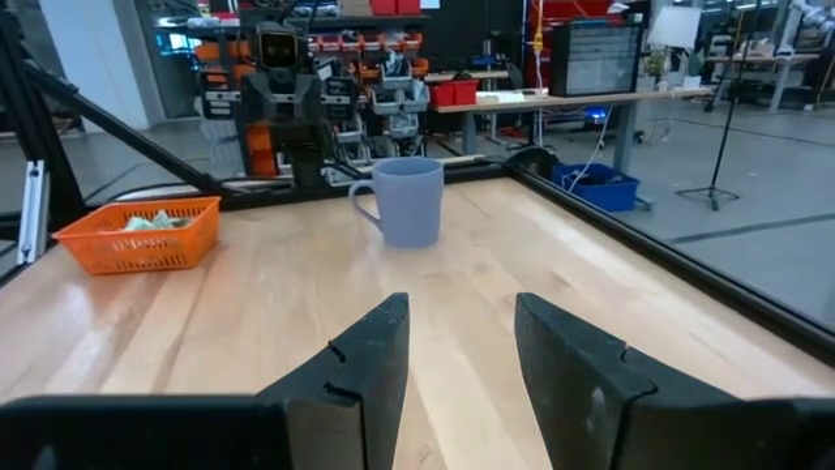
Operator: Are the gripper fingertips closer than 8 inches to the blue cup at pixel column 405, row 183?
Robot: No.
